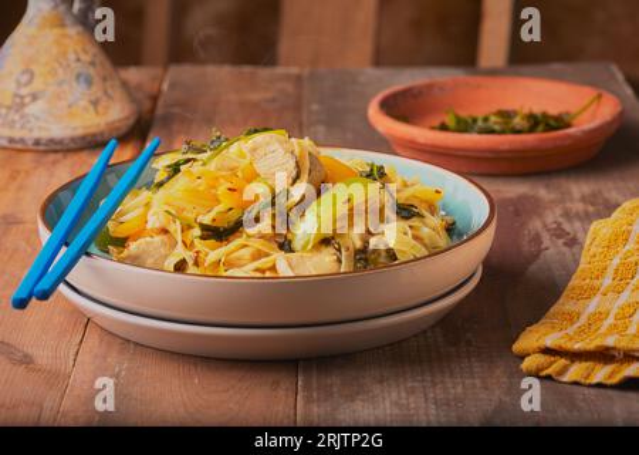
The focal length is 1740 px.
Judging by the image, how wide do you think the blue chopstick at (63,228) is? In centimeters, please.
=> 0.8 centimeters
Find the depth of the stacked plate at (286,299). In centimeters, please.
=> 84.3 centimeters
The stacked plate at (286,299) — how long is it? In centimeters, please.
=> 20.1 centimeters
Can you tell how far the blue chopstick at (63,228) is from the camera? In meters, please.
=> 0.888 meters
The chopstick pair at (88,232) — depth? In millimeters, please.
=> 867 millimeters
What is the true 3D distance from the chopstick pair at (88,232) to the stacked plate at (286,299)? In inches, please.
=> 4.2 inches
